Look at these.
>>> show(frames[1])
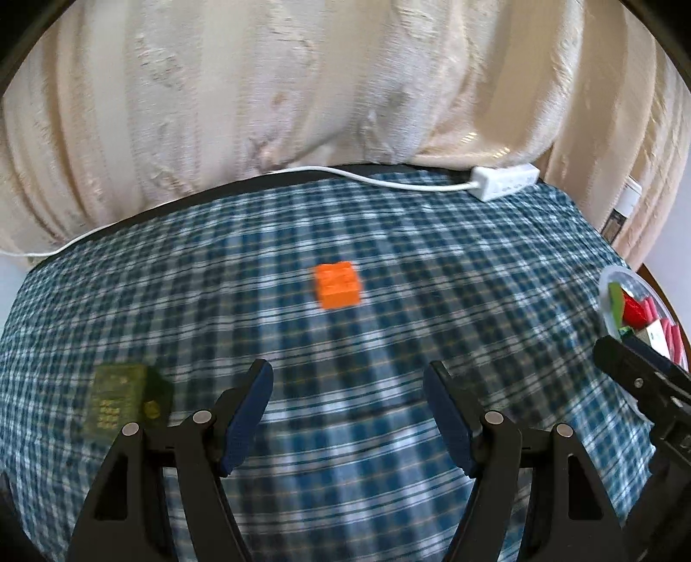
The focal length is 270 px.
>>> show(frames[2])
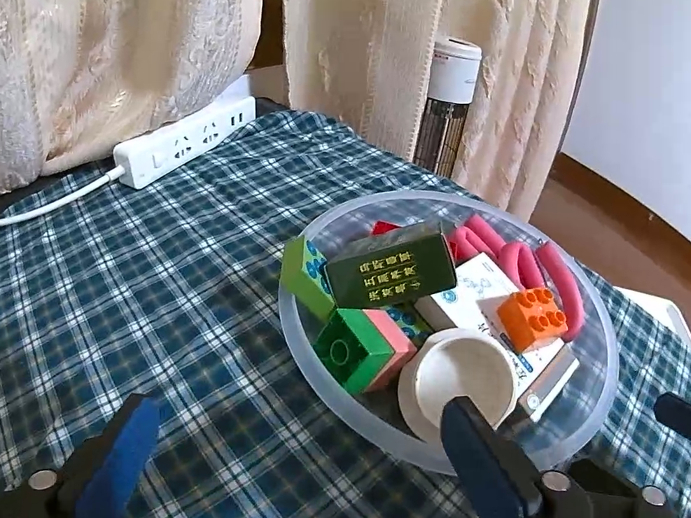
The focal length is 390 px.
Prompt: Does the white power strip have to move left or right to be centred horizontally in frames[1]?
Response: left

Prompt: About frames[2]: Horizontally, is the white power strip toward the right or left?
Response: left

